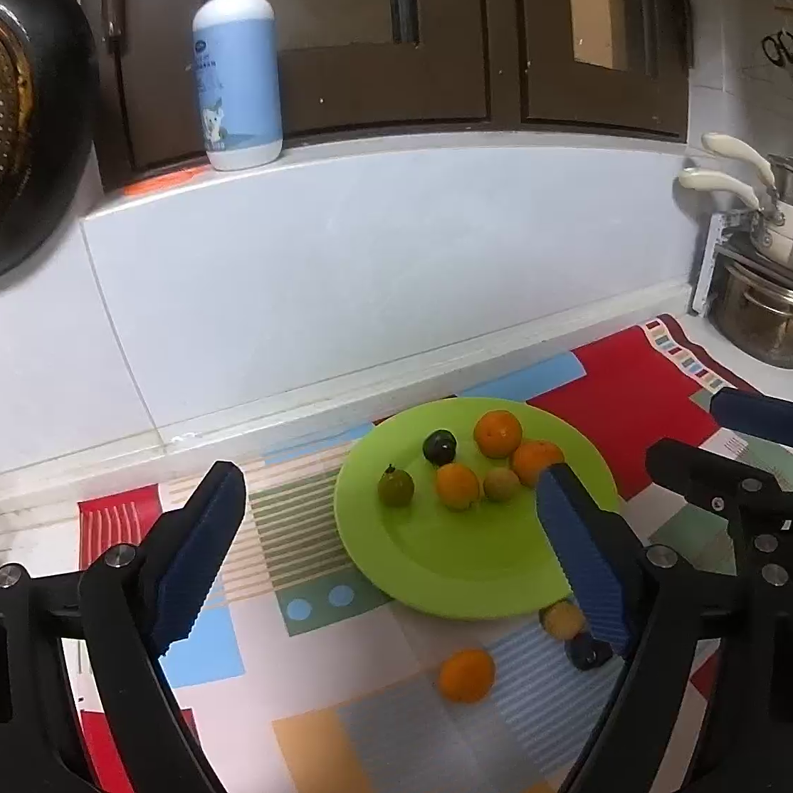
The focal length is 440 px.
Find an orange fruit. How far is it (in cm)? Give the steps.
Pixel: (496, 432)
Endpoints: (481, 450), (514, 417)
Size in the image = √((514 - 481)² + (450 - 417)²) = 47 px
True size ≈ 3.9 cm
Depth = focal length · true size / size in the image = 440 · 3.9 / 47 = 36.5 cm
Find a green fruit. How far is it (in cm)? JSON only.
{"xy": [394, 486], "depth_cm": 31.6}
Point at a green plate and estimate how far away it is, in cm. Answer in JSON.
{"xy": [476, 564], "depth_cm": 27.3}
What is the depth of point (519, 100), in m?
0.39
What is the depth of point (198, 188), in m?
0.26
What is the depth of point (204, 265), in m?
0.29
